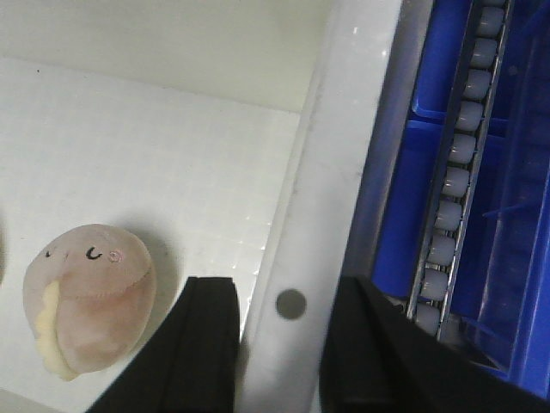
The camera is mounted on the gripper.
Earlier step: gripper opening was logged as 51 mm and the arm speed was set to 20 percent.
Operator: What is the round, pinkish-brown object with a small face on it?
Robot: A soft toy
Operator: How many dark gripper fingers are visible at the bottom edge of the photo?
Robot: There are two dark gripper fingers.
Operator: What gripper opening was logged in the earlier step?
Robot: 51 mm
Operator: How far is point (406, 307) to the pink-brown ball at (90, 297)? Measure in cm.
Robot: 29.1 cm
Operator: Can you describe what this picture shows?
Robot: A dark two-fingered gripper is at a pale rounded bar along the edge of a white surface holding a pinkish-brown toy with a face, with a row of grey rollers and blue plastic bins to the right.
